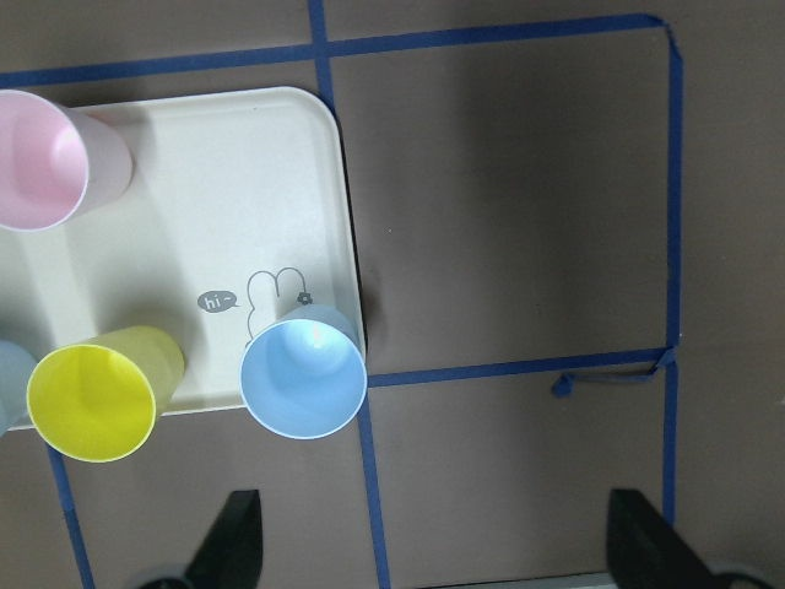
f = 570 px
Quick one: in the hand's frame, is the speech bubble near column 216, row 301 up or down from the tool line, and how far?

3.2 centimetres up

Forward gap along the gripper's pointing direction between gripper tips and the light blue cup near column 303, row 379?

20.3 centimetres

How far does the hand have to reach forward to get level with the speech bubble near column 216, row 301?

20.6 centimetres

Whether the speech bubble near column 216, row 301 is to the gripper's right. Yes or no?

no

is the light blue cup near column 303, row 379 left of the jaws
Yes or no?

yes

